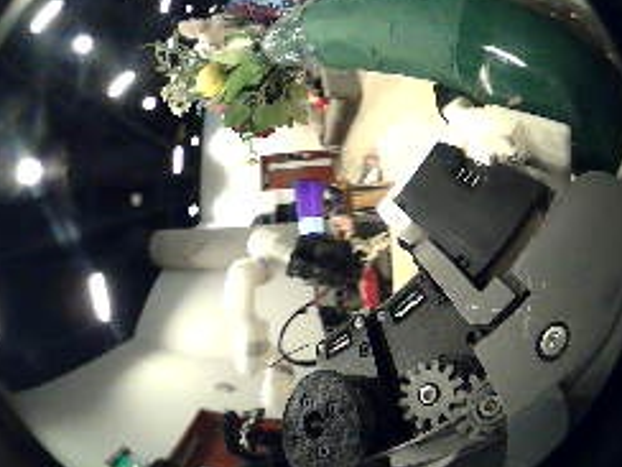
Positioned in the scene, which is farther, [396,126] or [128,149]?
[128,149]

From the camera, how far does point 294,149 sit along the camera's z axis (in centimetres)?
414.8

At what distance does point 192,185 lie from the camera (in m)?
3.88

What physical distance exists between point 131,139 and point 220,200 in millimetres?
2259

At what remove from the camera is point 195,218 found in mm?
3851

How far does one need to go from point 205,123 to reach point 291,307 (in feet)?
14.94

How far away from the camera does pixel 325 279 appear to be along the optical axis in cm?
37.7

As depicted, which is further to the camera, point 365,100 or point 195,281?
point 195,281

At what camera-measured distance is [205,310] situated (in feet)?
7.98

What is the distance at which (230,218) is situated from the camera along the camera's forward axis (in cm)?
407.8

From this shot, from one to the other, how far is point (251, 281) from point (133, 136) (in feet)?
12.20

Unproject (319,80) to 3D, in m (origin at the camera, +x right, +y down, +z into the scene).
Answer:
(0.176, -2.423, 2.489)

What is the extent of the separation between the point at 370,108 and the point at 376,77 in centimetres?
41.9

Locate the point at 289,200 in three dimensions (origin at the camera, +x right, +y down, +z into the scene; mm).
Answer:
(-475, -722, 4184)

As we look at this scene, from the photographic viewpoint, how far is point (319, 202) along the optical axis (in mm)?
2279

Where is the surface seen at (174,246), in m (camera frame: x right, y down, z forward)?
(-2.065, 0.259, 2.557)

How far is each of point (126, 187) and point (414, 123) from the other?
3.69 meters

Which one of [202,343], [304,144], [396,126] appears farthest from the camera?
[304,144]

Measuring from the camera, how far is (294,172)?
4227 millimetres

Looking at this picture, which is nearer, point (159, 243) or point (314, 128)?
point (159, 243)

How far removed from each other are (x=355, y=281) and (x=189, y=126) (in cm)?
503.6

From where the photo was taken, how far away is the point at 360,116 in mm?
2536

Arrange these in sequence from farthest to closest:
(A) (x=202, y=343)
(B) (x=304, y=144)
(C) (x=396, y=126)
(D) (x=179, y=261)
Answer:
(B) (x=304, y=144) > (D) (x=179, y=261) > (A) (x=202, y=343) > (C) (x=396, y=126)
